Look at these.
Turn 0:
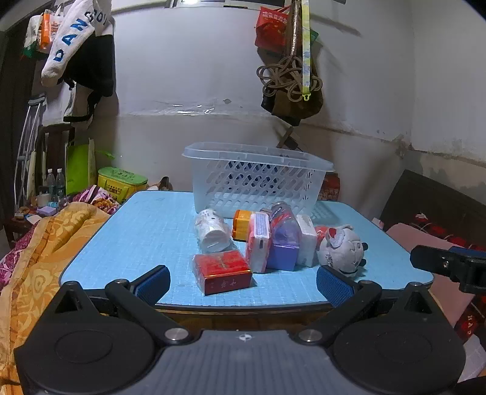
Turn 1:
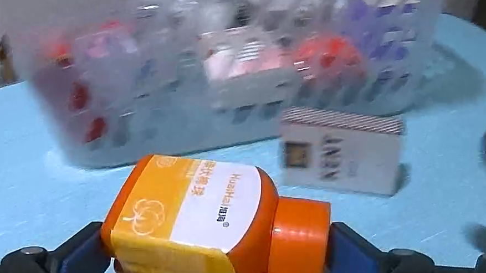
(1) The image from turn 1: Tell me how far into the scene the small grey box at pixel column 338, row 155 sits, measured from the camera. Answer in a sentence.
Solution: Looking through the camera, the small grey box at pixel column 338, row 155 is about 0.185 m away.
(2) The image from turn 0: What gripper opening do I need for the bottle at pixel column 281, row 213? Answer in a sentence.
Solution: The span of the bottle at pixel column 281, row 213 from edge to edge is 0.037 m.
